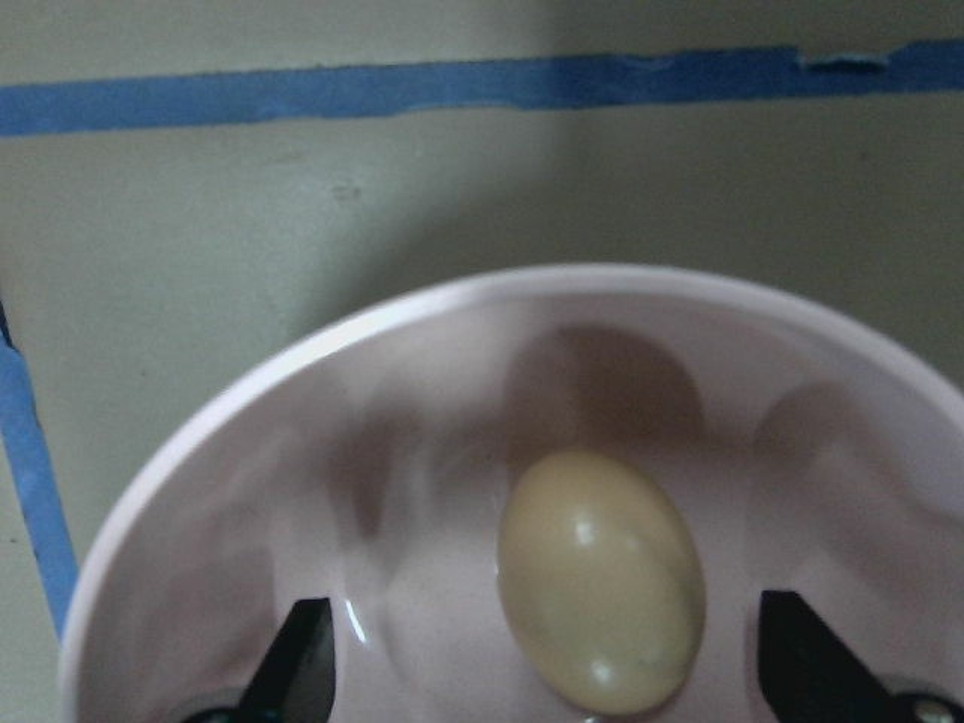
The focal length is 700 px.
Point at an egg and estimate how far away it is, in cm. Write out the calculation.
Pixel: (600, 576)
Edge pixels: (497, 582), (702, 582)
Apparent size = 702 - 497 = 205 px
Actual size: about 4.3 cm
Distance from the camera = focal length * actual size / apparent size = 700 * 4.3 / 205 = 14.7 cm
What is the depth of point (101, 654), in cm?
14.3
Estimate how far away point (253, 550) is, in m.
0.15
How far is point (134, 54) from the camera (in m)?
0.14
